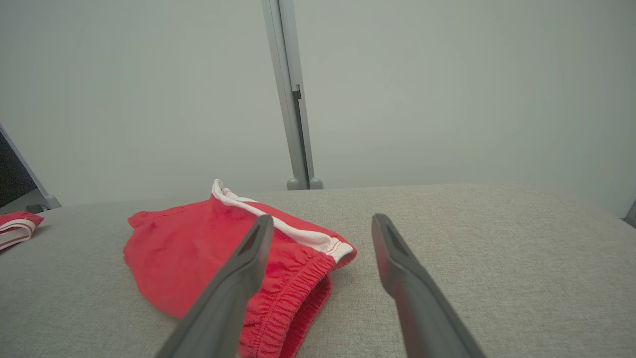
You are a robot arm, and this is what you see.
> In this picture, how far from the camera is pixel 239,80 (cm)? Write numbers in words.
sixty-four centimetres
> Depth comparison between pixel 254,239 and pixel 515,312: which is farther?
pixel 515,312
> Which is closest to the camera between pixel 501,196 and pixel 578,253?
pixel 578,253
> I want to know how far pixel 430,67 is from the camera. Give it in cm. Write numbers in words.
fifty-seven centimetres
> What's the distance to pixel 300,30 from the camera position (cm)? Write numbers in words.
fifty-seven centimetres
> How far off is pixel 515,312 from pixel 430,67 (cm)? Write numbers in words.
fifty-six centimetres
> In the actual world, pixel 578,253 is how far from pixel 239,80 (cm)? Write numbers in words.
seventy-two centimetres
